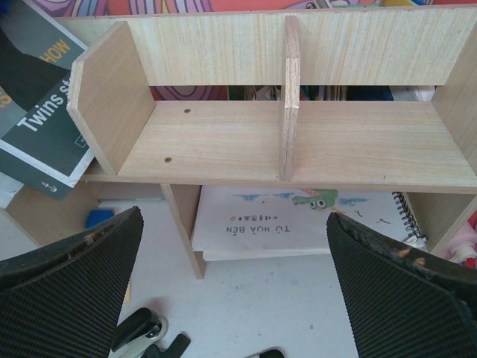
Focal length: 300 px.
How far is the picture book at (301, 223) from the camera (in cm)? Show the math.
Actual size ≈ 29.3 cm
Endpoints: (195, 223), (416, 223)
Size in pixels = 416 - 195 = 221 px
Distance = focal length · actual size / size in pixels = 300 · 29.3 / 221 = 39.8 cm
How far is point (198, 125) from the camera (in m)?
0.370
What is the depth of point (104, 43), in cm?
29.6
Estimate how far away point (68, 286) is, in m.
0.085
